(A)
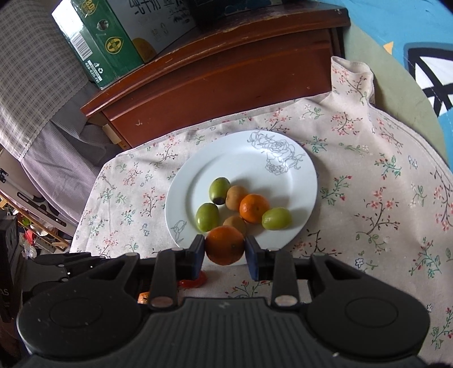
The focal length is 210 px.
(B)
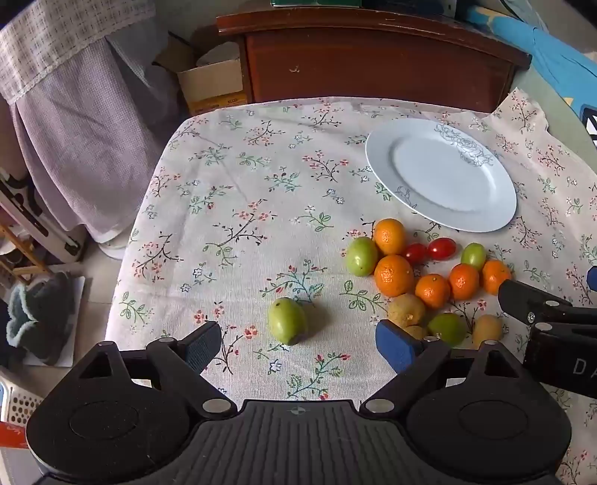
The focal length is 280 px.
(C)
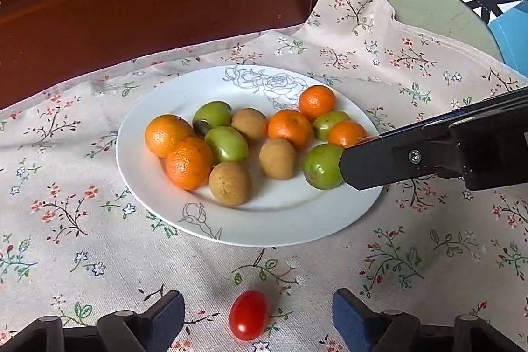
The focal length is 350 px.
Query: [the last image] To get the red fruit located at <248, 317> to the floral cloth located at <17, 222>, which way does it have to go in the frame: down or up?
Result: up
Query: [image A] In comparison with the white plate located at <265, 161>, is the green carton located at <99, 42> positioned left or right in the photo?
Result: left
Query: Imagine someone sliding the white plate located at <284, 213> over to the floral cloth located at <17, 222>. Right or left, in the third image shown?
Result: left
